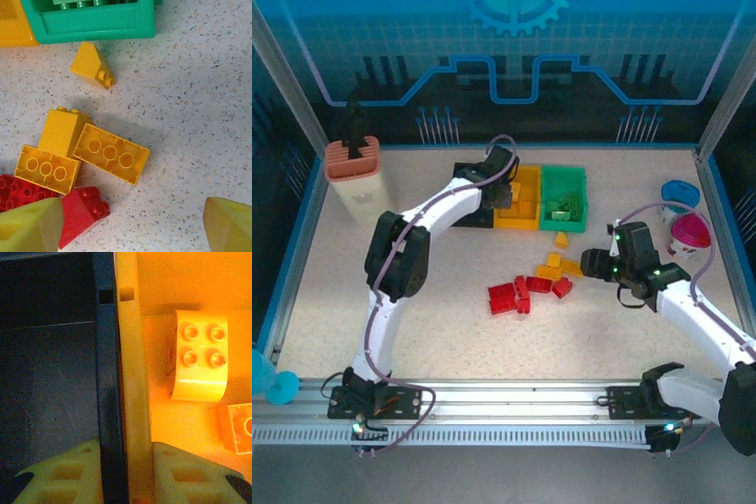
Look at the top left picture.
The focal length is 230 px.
Q: width check, the loose yellow legos at pixel column 110, row 153 vs 2 centimeters: is it wider
(yes/no)
A: Yes
Q: What distance is the loose yellow legos at pixel column 110, row 153 from the camera at in cm? Reply in plain English.
A: I'd estimate 19.2 centimeters.
